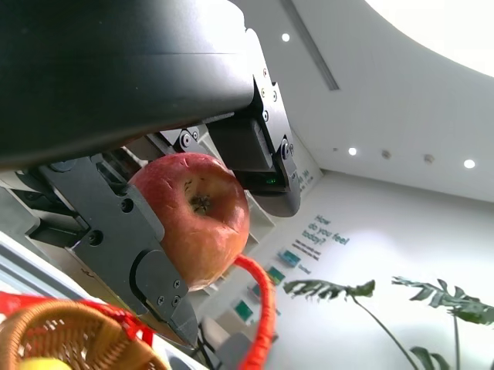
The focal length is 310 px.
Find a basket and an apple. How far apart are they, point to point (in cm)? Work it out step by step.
Basket: pixel (69, 331), depth ~ 25.2 cm
Apple: pixel (197, 200), depth ~ 13.6 cm
Offset in the image plane ~ 17.2 cm
Depth offset = 25.2 - 13.6 = 11.6 cm
Straight-line distance = sqrt(offset in the image plane**2 + depth offset**2) = sqrt(17.2**2 + 11.6**2) = 20.7 cm
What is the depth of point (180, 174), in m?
0.13
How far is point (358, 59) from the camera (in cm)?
259.3
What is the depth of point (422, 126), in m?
2.62
